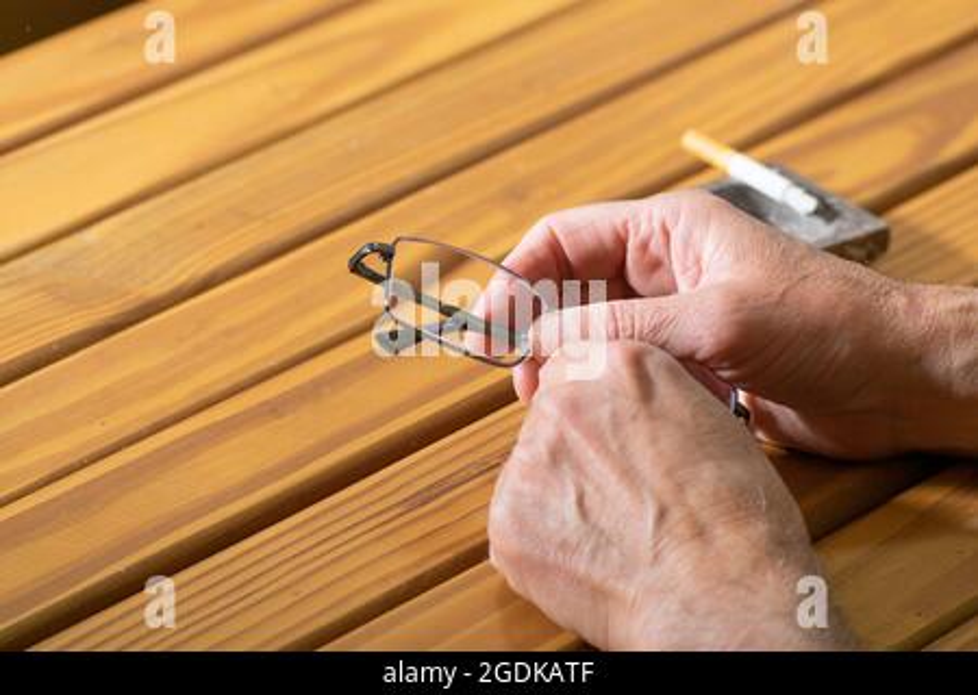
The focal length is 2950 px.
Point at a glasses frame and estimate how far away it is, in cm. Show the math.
Position in the image: (433, 302)
Edge pixels: (350, 261), (529, 355)
Size in pixels = √((529 − 350)² + (355 − 261)²) = 202 px
Real size ≈ 6.9 cm
Depth = focal length × real size ÷ size in pixels = 2950 × 6.9 ÷ 202 = 100.8 cm
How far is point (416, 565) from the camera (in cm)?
92.1
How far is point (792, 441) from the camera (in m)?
0.954
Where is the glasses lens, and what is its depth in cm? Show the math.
Position in the image: (461, 300)
Edge pixels: (392, 266), (527, 333)
Size in pixels = √((527 − 392)² + (333 − 266)²) = 151 px
Real size ≈ 5.0 cm
Depth = focal length × real size ÷ size in pixels = 2950 × 5.0 ÷ 151 = 97.7 cm
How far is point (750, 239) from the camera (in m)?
0.938
